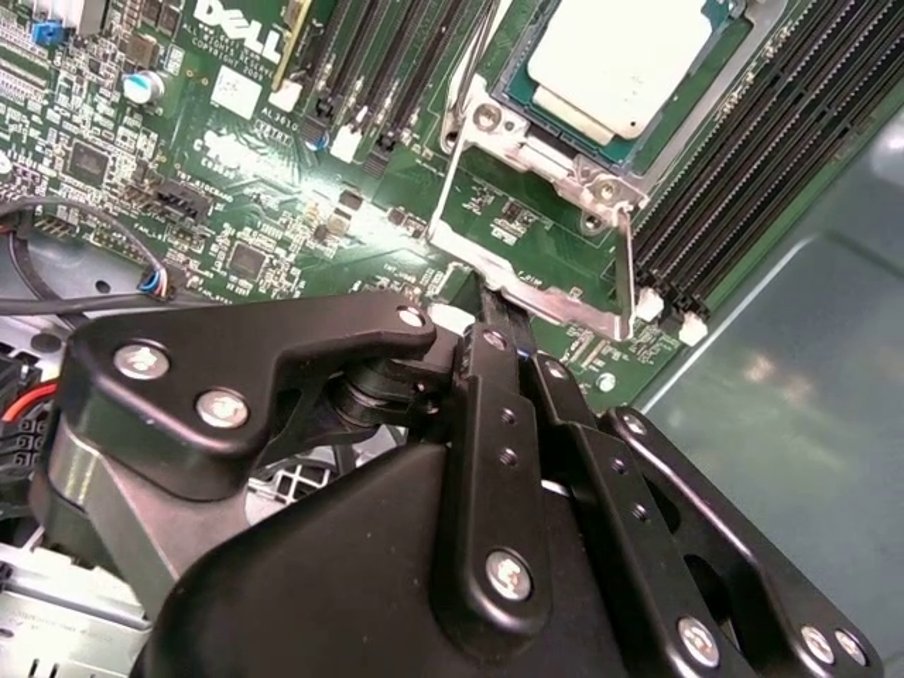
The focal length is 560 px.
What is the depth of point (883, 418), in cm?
15.1
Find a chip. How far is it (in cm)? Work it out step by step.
Location: (89, 163)
Edge pixels: (69, 157), (106, 170)
Apparent size = sqrt((106 - 69)^2 + (170 - 157)^2) = 39 px
Physical size ≈ 1.2 cm
Depth = focal length * physical size / apparent size = 560 * 1.2 / 39 = 17.2 cm
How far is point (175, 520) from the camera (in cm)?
6.5
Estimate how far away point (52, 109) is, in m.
0.176
